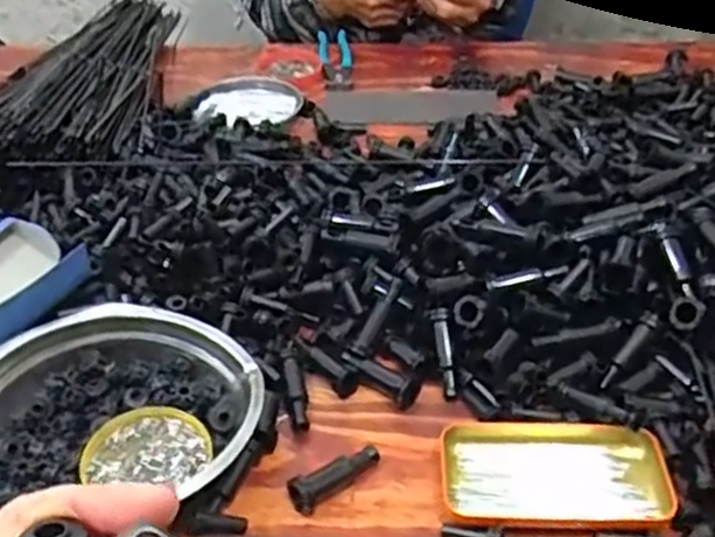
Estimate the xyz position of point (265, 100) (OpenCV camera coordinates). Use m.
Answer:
(-0.114, -0.207, 1.019)

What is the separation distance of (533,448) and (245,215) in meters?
0.303

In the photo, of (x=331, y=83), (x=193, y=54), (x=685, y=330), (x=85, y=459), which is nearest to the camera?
(x=85, y=459)

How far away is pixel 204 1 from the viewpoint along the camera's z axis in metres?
2.136

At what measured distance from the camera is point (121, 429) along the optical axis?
22.33 inches

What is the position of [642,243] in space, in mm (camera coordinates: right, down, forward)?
(233, -21, 690)

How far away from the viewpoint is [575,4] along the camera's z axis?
2127 millimetres

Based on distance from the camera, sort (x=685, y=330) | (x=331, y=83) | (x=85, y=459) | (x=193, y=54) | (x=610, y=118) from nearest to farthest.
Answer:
(x=85, y=459)
(x=685, y=330)
(x=610, y=118)
(x=331, y=83)
(x=193, y=54)

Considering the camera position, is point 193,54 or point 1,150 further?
point 193,54

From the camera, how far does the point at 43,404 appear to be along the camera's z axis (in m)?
0.587

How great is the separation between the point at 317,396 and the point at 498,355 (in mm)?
140

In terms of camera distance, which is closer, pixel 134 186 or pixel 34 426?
pixel 34 426

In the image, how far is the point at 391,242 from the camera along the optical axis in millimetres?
684

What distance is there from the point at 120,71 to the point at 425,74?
0.391 metres

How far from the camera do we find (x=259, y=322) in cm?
65.6

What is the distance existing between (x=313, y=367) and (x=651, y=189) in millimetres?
336

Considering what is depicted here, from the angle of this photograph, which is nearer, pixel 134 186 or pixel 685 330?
pixel 685 330

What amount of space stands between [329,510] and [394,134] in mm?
509

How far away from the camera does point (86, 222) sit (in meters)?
0.718

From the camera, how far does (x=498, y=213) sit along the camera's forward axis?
70.8 cm

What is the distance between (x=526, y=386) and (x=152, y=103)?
56.9 cm

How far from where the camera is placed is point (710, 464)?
0.555 m

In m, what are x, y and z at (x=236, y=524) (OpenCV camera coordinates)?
(-0.079, 0.166, 0.534)
